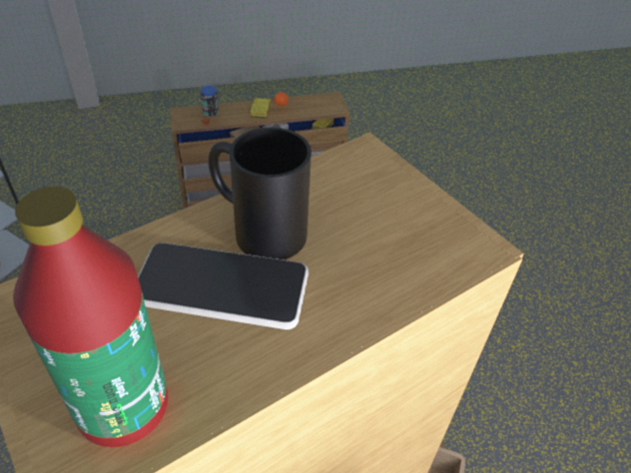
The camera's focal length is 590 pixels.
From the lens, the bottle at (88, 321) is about 31 cm away.
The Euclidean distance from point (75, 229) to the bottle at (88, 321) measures 5 cm.
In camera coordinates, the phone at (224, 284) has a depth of 50 cm.
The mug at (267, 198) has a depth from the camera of 48 cm.
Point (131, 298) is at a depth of 33 cm.
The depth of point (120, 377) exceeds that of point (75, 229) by 6 cm.
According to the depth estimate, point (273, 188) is 47 cm from the camera.
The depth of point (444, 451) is 114 cm.
